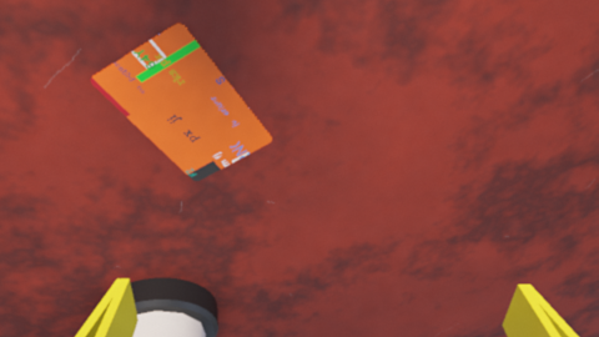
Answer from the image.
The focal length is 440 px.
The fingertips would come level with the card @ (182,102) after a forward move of 12.9 centimeters.
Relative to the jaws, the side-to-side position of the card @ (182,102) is 6.1 centimeters to the left.
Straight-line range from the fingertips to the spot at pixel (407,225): 22.9 centimeters.
